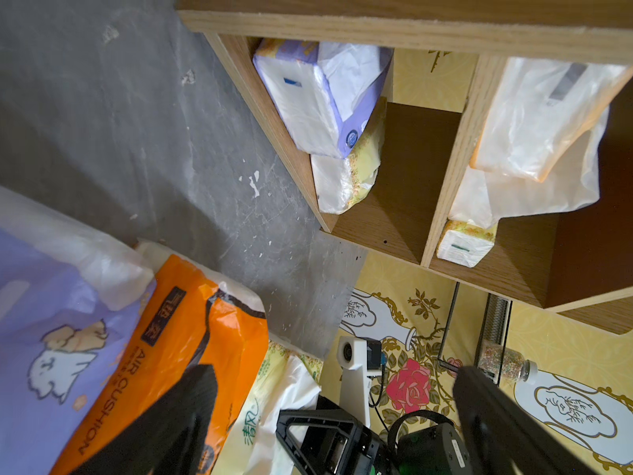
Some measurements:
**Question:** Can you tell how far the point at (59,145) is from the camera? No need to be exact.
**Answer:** The depth is 13cm.

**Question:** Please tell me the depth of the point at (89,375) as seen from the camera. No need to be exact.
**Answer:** Somewhere near 12cm.

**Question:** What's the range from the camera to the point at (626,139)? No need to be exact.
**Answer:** About 25cm.

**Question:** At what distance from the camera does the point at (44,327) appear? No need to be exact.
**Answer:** 10cm.

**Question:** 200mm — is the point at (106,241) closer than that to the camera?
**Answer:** Yes.

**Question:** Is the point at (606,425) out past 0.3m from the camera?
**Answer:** Yes.

